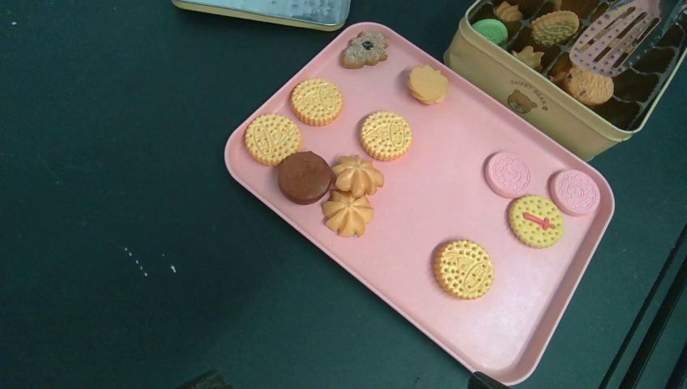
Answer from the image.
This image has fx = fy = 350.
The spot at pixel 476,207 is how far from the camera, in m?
The depth is 0.313 meters.
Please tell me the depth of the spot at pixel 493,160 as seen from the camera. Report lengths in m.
0.325 meters, roughly.
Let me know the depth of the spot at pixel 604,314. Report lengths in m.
It's roughly 0.293 meters from the lens.
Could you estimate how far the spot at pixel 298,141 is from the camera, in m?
Looks like 0.306 meters.
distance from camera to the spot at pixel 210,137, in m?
Approximately 0.314 meters.
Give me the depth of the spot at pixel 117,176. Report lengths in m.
I'd estimate 0.294 meters.
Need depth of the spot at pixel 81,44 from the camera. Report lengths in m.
Looks like 0.334 meters.
